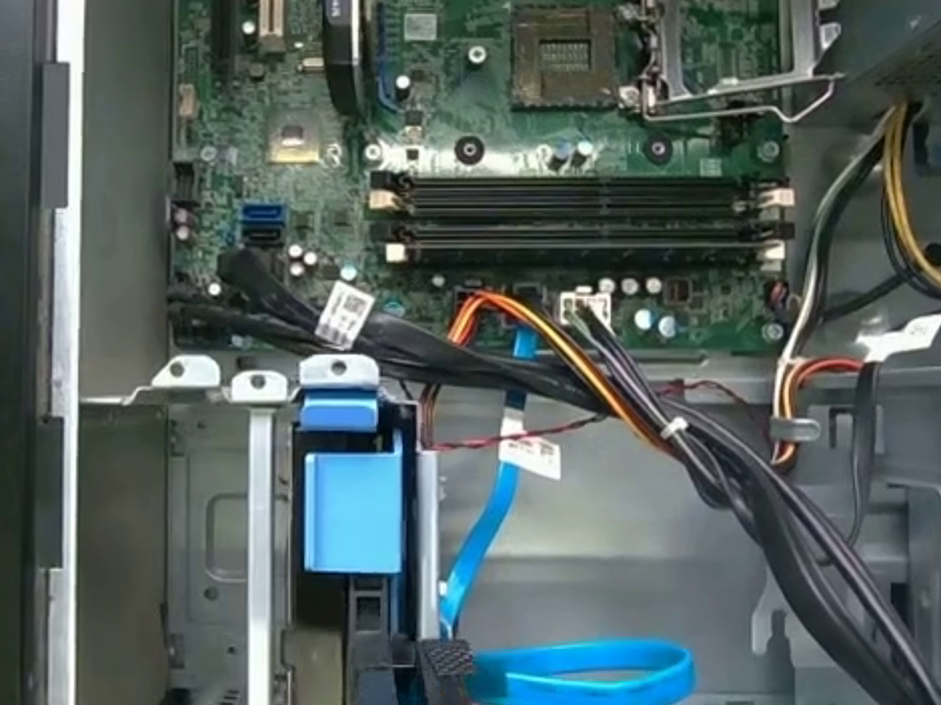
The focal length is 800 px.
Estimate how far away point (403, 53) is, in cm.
32.1
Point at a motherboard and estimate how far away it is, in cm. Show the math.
Location: (415, 115)
Endpoints: (175, 116), (779, 116)
Apparent size = 779 - 175 = 604 px
Actual size ≈ 24.0 cm
Depth = focal length * actual size / apparent size = 800 * 24.0 / 604 = 31.8 cm
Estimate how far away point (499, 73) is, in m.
0.32
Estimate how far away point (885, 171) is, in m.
0.29
